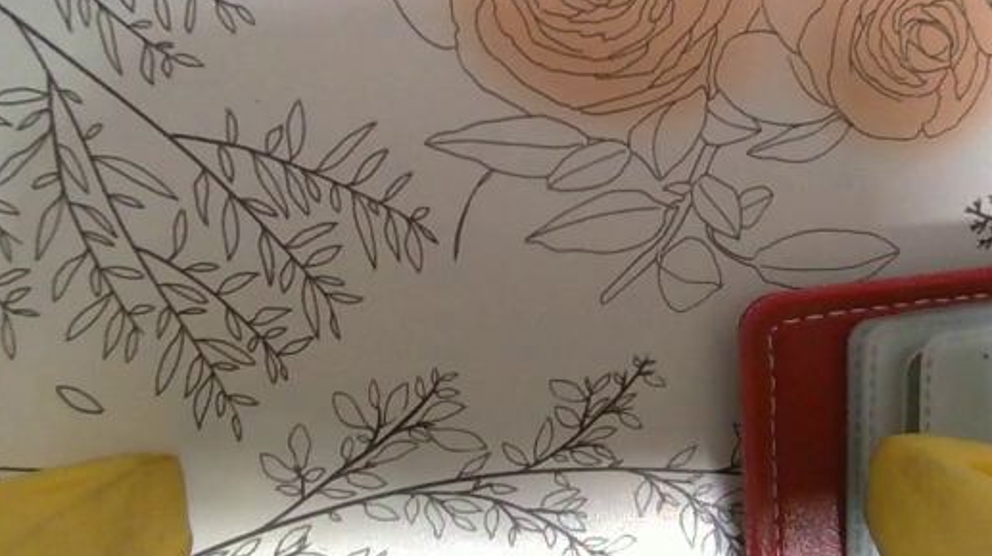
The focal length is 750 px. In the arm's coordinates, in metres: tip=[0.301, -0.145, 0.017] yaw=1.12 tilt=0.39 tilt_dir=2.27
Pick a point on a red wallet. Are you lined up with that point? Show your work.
Red wallet: at (793, 334)
Spot straight below the gripper: (545, 448)
Error right in the picture ≈ 0.031 m
Error up in the picture ≈ 0.016 m
Picture right, in the arm's axes = (cos(yaw), sin(yaw)) = (cos(1.12), sin(1.12)) = (0.436, 0.900)
Picture up, in the arm's axes = (-sin(yaw), cos(yaw)) = (-0.900, 0.436)
Move = error right * picture right + error up * picture up = 0.031 * (0.436, 0.900) + 0.016 * (-0.900, 0.436) = (-0.001, 0.035) m
Target = tip + move = (0.301, -0.145) + (-0.001, 0.035) = (0.300, -0.110) m
Length of the move = sqrt((-0.001)^2 + 0.035^2) = 0.035 m
Lined up (within 0.02 m)? 0.035 >= 0.02, so no
